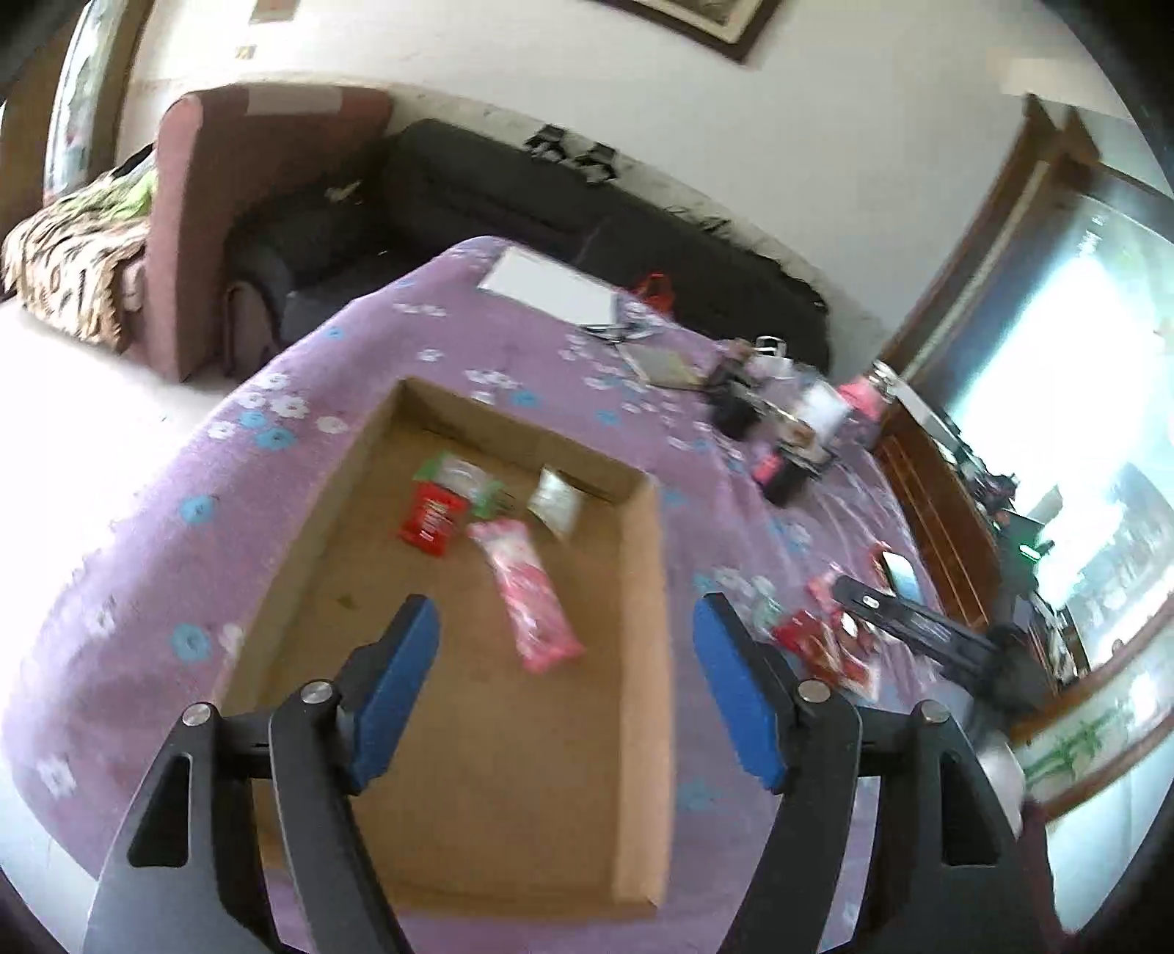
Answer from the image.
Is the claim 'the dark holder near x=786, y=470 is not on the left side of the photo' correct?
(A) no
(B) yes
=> B
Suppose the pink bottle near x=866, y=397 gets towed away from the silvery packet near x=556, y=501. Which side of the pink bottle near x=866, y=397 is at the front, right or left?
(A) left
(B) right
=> B
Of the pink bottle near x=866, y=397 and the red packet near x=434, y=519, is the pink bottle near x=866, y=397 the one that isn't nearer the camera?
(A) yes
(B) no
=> A
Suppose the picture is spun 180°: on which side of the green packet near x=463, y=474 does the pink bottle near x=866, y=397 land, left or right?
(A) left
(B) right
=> A
